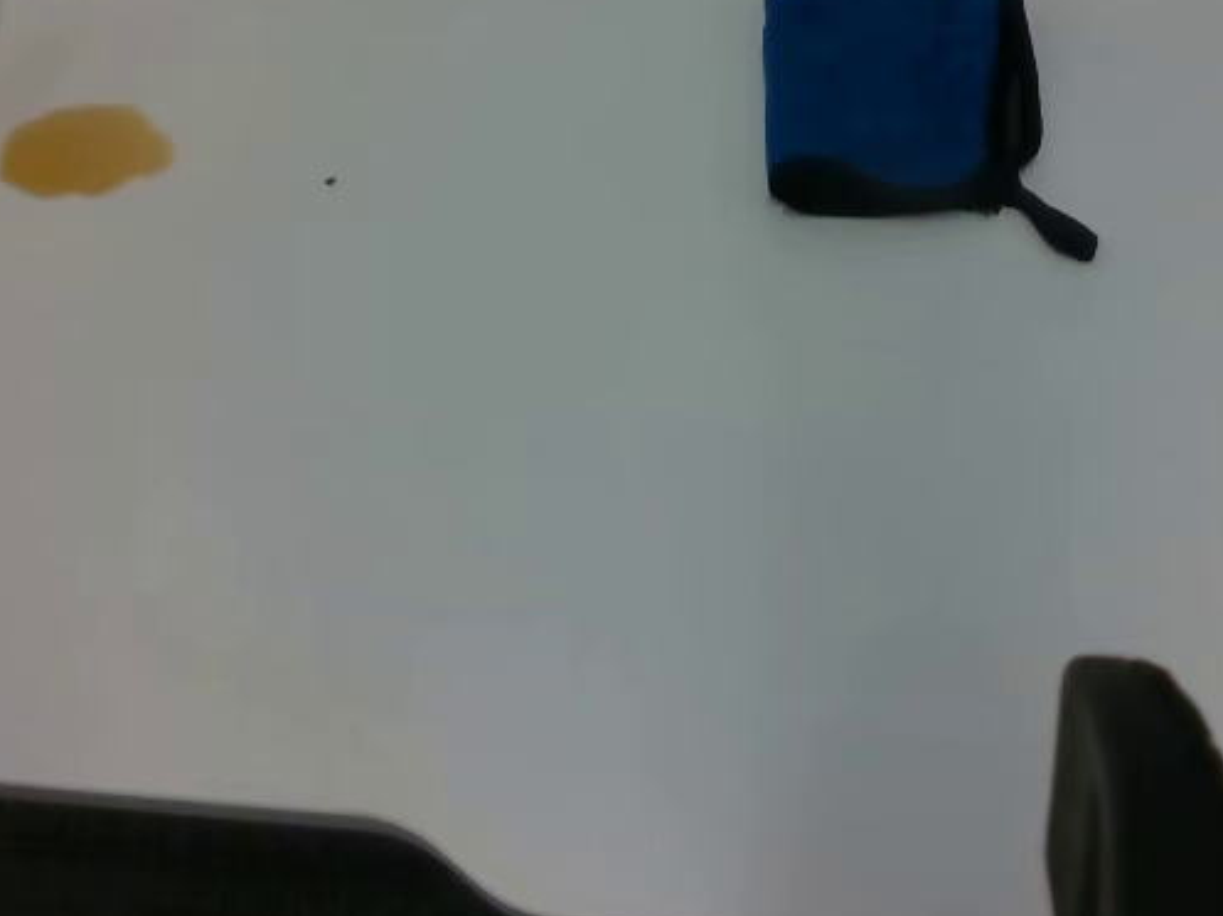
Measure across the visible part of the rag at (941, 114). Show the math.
True size ≈ 11.0 cm
Edge pixels: (766, 106), (1041, 119)
Size in the image = √((1041 - 766)² + (119 - 106)²) = 275 px
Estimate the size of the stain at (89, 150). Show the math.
True size ≈ 6.6 cm
Edge pixels: (0, 155), (172, 146)
Size in the image = √((172 - 0)² + (155 - 146)²) = 172 px
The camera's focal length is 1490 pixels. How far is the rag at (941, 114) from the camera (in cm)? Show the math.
Depth = focal length · true size / size in the image = 1490 · 11.0 / 275 = 59.6 cm
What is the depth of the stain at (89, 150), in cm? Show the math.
Depth = focal length · true size / size in the image = 1490 · 6.6 / 172 = 57.2 cm
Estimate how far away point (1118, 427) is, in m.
0.536
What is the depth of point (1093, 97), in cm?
61.6
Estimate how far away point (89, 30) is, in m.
0.628
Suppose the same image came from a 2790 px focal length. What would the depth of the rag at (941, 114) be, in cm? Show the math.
Depth = focal length · true size / size in the image = 2790 · 11.0 / 275 = 111.6 cm
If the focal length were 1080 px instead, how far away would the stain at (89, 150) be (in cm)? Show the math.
Depth = focal length · true size / size in the image = 1080 · 6.6 / 172 = 41.4 cm
